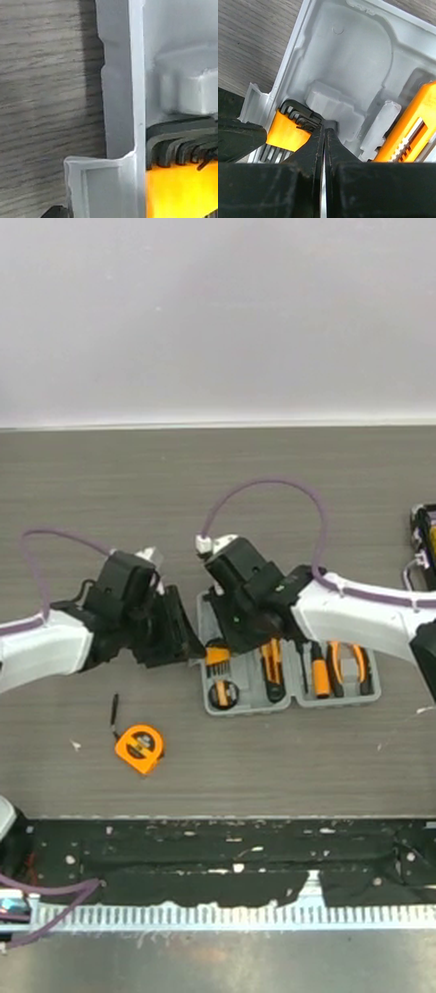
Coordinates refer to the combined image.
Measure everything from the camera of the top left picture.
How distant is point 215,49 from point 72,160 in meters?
0.064

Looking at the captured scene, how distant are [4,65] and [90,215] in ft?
0.158

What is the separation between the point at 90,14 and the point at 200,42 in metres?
0.040

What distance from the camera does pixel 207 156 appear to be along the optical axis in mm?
159

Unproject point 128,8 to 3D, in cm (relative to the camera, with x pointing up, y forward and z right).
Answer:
(2.4, 12.2, 0.5)

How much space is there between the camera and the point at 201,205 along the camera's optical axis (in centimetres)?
16.5

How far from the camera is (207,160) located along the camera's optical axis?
0.521 feet

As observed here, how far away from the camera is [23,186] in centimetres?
14.8

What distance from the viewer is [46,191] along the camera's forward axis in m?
0.153

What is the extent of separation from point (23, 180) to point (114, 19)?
5.5 centimetres

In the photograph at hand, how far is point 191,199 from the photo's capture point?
0.161 meters

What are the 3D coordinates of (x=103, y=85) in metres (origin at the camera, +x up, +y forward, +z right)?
(0.006, 0.139, -0.001)

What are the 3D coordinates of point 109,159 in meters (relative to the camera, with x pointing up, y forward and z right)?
(-0.015, 0.146, 0.000)

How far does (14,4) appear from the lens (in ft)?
0.432

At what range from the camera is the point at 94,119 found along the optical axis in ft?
0.514

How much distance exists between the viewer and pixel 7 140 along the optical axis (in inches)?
5.56
